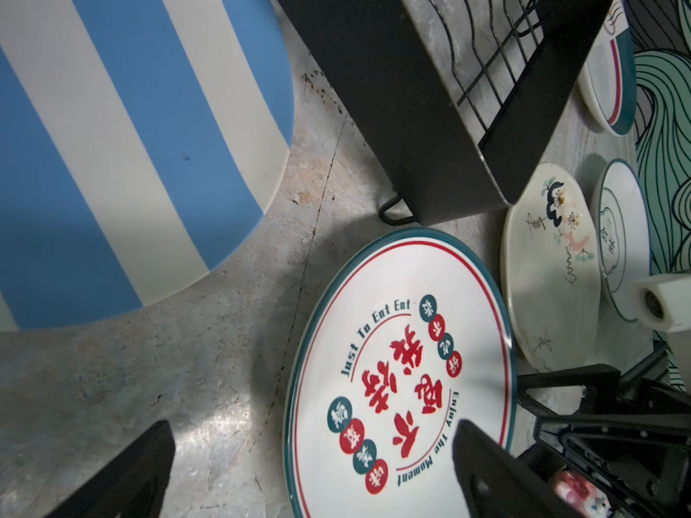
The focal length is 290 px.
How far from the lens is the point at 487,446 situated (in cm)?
8.3

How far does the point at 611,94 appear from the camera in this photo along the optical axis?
472 millimetres

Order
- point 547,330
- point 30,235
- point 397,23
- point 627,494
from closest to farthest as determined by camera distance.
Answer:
point 30,235 < point 397,23 < point 627,494 < point 547,330

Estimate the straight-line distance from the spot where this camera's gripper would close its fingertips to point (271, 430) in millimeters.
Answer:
69

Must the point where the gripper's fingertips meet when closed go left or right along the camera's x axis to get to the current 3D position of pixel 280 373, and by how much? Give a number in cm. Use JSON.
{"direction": "left", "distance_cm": 2.4}

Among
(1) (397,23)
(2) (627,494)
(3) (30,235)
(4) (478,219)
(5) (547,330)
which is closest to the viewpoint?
(3) (30,235)

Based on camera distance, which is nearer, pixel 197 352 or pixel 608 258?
pixel 197 352

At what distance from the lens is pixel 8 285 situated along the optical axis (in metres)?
0.088

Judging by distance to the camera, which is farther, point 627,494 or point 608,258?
point 608,258

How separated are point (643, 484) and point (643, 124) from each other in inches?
26.80

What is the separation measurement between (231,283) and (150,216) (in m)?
0.045

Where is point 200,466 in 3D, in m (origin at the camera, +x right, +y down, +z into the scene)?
(-0.067, 0.089, 0.125)

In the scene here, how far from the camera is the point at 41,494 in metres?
0.093

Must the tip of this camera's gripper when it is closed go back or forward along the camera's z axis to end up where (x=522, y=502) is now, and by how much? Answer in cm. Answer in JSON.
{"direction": "back", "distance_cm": 2.4}

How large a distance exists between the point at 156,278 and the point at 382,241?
0.378ft

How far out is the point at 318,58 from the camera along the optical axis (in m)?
0.156

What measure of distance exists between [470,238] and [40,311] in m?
0.279

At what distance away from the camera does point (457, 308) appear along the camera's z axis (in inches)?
9.31

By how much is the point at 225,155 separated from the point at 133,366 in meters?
0.097

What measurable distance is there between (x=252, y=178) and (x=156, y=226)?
0.049m

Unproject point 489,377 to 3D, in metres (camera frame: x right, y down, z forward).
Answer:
(0.115, 0.091, 0.250)

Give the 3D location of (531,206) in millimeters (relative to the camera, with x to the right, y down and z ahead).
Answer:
(182, -48, 314)

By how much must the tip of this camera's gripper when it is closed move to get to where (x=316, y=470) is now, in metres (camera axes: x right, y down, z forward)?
(-0.005, 0.052, 0.059)

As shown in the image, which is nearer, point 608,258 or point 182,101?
point 182,101

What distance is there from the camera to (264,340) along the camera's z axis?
0.484 feet

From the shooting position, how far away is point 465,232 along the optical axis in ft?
0.865

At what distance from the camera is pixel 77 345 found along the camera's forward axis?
0.102m
